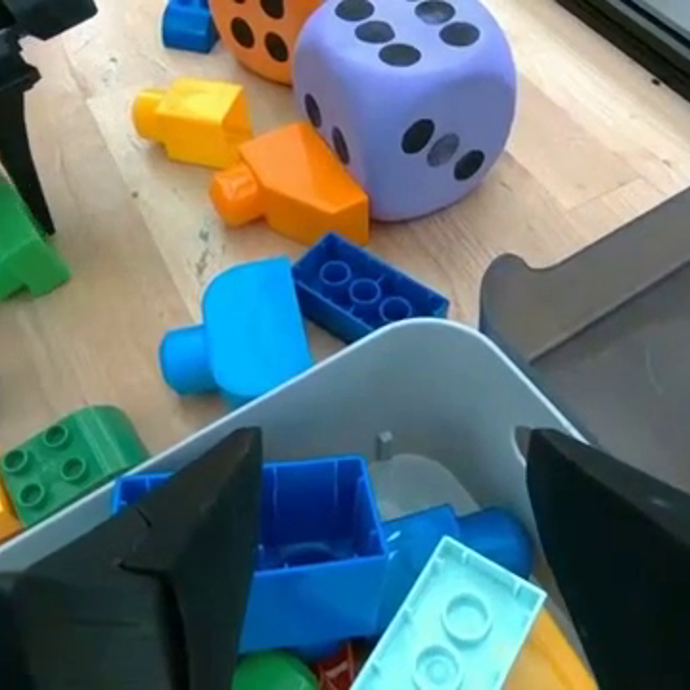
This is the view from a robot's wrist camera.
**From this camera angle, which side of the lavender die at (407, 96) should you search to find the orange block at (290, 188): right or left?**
Left.

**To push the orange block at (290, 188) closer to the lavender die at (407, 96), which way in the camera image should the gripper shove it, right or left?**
Right.

